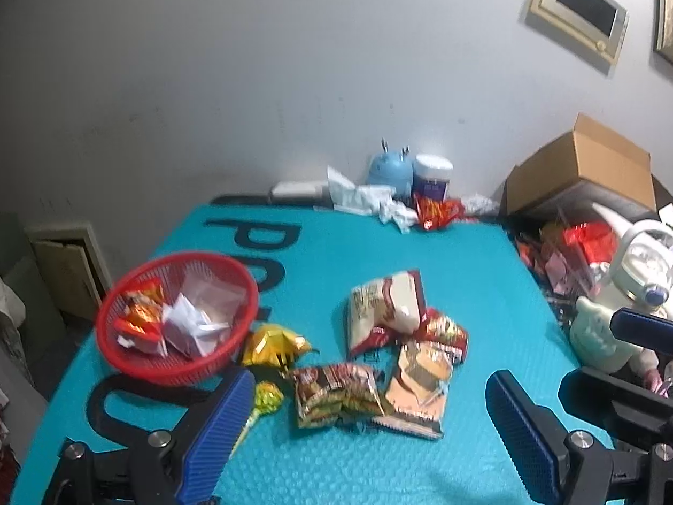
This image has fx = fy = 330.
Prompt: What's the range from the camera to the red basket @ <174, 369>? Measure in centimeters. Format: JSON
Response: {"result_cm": 22.4}

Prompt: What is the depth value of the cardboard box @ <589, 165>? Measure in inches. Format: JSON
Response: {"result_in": 16.2}

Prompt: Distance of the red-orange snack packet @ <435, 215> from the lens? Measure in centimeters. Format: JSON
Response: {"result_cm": 54.4}

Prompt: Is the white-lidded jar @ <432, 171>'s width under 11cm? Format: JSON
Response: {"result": true}

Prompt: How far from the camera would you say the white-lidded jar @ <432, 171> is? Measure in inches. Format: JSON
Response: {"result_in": 22.3}

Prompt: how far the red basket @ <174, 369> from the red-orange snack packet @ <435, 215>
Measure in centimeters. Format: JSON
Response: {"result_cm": 45.8}

